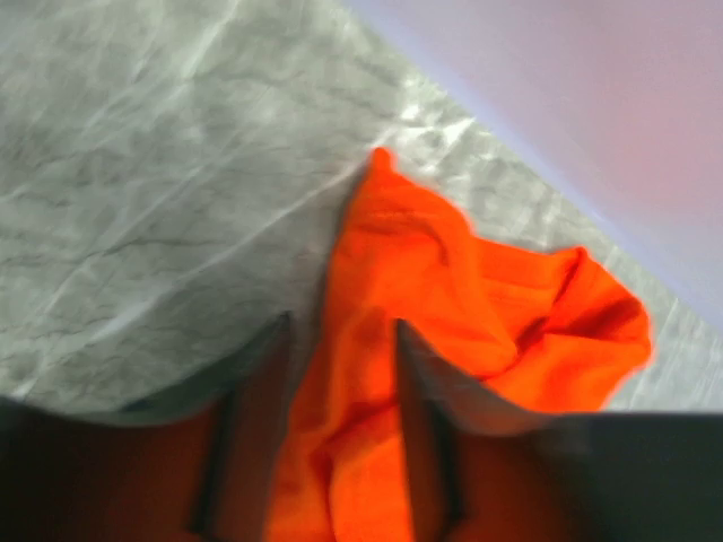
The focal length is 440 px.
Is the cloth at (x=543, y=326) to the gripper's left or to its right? right
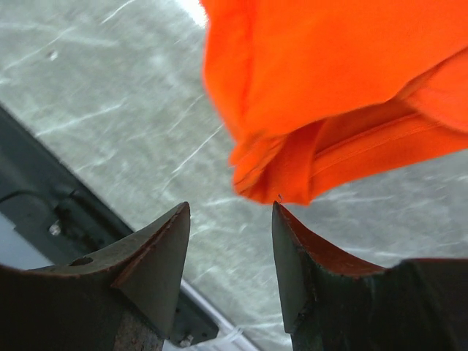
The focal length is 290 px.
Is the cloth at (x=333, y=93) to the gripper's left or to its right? right
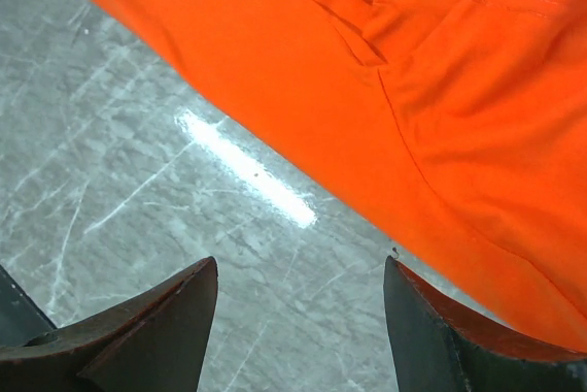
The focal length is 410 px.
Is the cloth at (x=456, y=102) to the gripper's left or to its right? right
